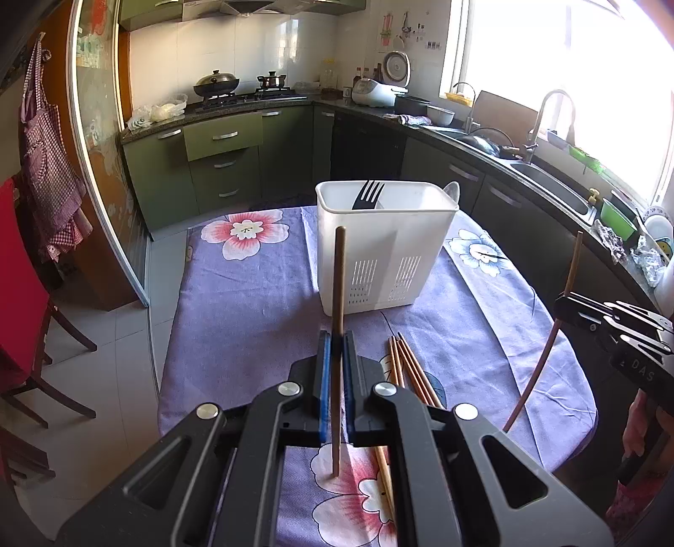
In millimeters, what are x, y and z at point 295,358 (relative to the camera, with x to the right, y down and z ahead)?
(-44, 94, 282)

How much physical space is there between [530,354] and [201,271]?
52.0 cm

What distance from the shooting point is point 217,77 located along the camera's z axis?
115.8cm

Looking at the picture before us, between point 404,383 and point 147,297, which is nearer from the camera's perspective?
point 404,383

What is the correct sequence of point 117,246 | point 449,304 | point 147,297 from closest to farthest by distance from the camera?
point 449,304 → point 117,246 → point 147,297

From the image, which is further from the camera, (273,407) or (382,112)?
(382,112)

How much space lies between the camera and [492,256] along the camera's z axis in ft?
1.457

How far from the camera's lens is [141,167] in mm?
1131

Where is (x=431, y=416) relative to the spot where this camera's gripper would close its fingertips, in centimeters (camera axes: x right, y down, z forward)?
(3.2, 1.2, -5.8)

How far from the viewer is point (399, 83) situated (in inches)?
49.81

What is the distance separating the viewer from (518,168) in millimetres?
795

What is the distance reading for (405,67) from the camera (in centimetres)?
115.5

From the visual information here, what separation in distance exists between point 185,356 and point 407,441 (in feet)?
0.967

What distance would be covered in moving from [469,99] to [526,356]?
144.8 cm

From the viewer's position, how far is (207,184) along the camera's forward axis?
1.473 meters

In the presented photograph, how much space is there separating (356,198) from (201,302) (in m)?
0.248

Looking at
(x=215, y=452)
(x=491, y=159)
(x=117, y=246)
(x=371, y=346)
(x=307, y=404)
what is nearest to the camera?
(x=215, y=452)

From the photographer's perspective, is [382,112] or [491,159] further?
[382,112]

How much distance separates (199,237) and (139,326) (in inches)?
39.98

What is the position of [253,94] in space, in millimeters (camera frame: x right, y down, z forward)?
(-625, -1393, 1558)

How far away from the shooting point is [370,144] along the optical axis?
117.3 cm

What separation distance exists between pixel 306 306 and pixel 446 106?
1.561m

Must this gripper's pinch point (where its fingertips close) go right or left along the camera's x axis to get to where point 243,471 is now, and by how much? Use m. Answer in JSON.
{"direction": "left", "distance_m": 0.021}

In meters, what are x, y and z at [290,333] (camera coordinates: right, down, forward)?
(-0.054, 0.070, 0.306)

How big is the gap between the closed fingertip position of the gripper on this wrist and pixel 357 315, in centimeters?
20.2

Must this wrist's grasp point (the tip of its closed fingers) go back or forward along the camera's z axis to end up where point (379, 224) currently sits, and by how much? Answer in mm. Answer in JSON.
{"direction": "forward", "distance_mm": 101}

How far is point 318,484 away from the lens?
0.183 m
